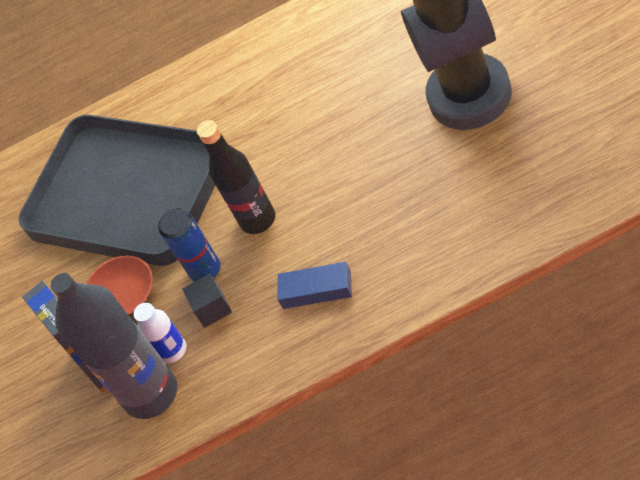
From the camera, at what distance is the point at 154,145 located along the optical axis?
2.40 metres

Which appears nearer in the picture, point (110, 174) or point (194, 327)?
point (194, 327)

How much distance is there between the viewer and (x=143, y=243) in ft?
7.52

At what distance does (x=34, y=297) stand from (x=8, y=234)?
13.65 inches

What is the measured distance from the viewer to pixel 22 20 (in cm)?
367.4

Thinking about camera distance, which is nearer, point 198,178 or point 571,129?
point 571,129

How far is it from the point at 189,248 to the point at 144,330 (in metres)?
0.14

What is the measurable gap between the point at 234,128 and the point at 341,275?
0.38 meters

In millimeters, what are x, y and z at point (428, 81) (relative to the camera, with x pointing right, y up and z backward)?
(169, 247, -2270)

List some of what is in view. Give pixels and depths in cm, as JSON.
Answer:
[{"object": "bottle", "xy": [160, 332], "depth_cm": 209.5}, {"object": "bowl", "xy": [125, 280], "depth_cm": 226.1}]

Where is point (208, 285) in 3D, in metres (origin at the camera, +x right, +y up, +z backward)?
(-0.165, -0.067, -2.156)

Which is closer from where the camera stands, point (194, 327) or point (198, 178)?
point (194, 327)

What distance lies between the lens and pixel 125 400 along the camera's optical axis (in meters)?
2.07

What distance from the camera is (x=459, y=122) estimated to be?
2.22m

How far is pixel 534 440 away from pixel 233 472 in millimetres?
579

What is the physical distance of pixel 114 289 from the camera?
88.87 inches

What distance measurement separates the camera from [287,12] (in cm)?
248.6

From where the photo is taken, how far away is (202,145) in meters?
2.37
